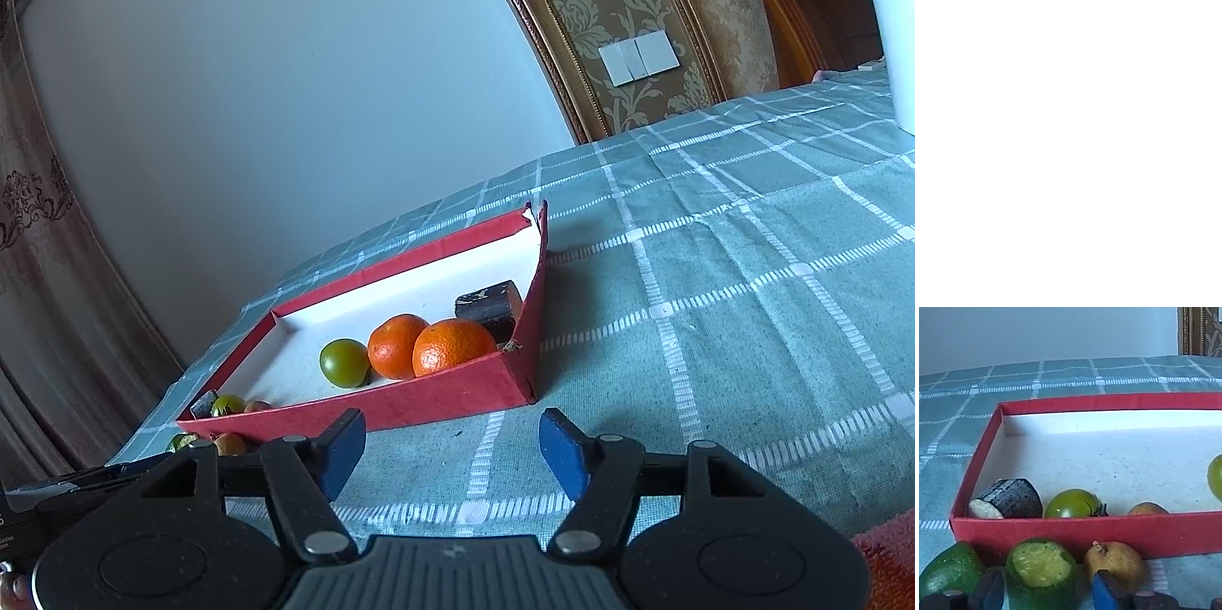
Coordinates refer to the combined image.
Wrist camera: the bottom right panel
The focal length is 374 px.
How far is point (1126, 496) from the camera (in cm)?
25.4
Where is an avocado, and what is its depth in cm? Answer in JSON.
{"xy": [950, 572], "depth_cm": 17.3}
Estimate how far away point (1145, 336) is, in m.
0.869
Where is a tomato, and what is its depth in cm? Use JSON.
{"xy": [1072, 505], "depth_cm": 20.0}
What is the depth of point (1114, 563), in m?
0.173
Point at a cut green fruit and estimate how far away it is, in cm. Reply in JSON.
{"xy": [1042, 584], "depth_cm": 15.8}
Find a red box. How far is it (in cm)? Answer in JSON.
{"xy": [1159, 532], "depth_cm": 18.8}
